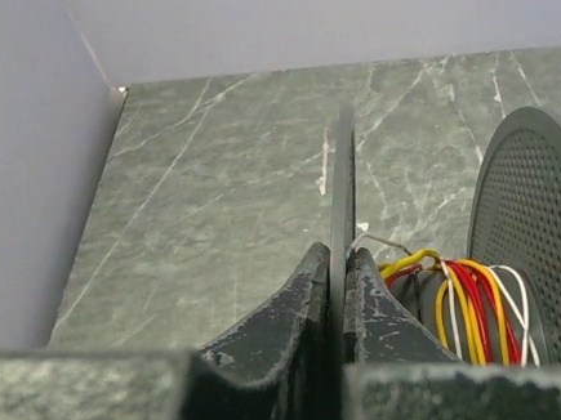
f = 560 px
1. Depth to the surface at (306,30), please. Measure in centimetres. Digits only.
73
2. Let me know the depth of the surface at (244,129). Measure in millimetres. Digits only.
728
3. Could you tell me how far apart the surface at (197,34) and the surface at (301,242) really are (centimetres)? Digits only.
33
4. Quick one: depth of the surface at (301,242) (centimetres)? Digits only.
61
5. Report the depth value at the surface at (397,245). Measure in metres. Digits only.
0.58
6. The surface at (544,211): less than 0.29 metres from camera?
Yes
